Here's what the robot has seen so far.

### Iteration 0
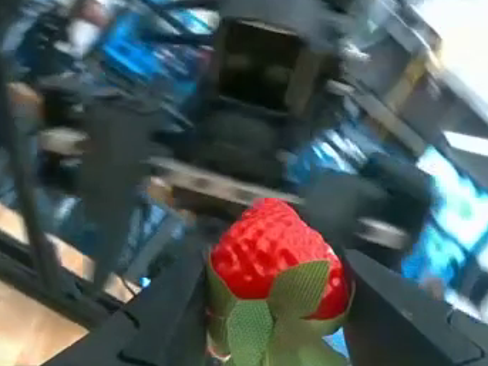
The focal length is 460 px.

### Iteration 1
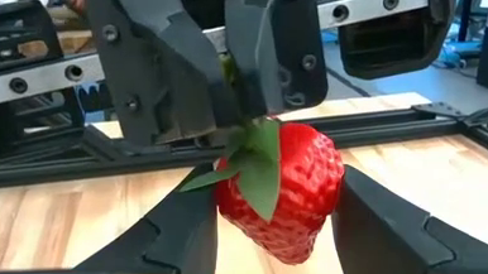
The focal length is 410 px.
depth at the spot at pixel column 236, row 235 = 41.6 cm
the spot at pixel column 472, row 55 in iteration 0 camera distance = 394.5 cm
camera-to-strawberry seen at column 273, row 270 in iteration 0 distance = 9.1 cm
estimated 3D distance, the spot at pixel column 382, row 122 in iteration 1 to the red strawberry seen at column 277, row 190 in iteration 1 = 58.8 cm
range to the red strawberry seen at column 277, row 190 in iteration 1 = 8.6 cm
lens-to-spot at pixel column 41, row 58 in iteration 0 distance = 182.8 cm
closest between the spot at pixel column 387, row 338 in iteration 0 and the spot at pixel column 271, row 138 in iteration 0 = the spot at pixel column 387, row 338 in iteration 0
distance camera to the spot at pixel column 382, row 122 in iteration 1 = 63.5 cm
